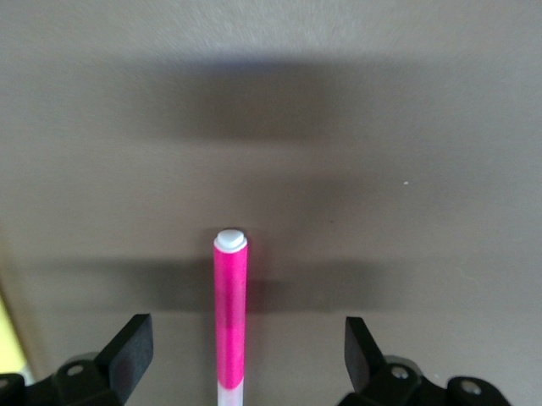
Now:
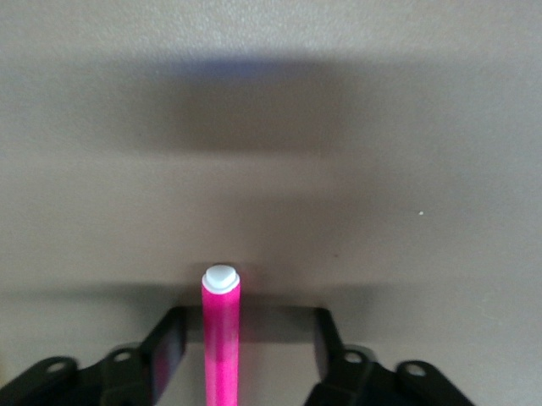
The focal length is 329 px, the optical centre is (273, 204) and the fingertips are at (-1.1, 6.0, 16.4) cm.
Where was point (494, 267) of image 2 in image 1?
[473, 235]
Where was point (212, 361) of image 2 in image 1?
[222, 326]
